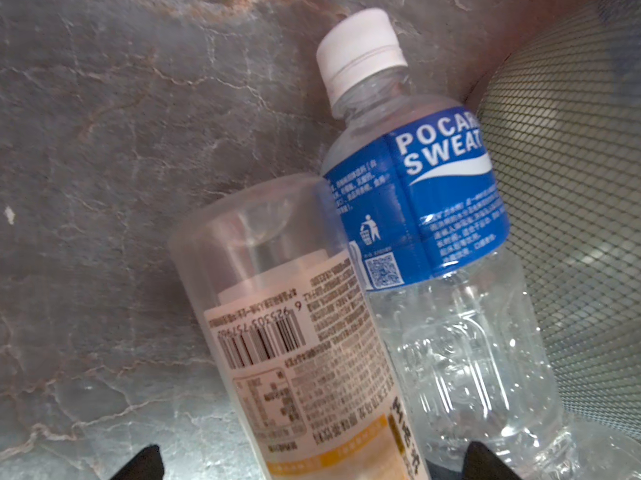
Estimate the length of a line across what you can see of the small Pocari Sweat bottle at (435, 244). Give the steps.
Real span ~ 16.3 cm
Edges: (351, 15), (518, 467)
Apparent span = sqrt((518 - 351)**2 + (467 - 15)**2) = 482 px
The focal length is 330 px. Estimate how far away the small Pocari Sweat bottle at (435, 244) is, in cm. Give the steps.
Distance = focal length * real span / apparent span = 330 * 16.3 / 482 = 11.2 cm
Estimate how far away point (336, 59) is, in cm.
12.1
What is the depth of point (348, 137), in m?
0.12
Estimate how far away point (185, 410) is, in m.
0.13
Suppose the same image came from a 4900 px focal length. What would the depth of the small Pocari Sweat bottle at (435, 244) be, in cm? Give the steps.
Distance = focal length * real span / apparent span = 4900 * 16.3 / 482 = 165.7 cm
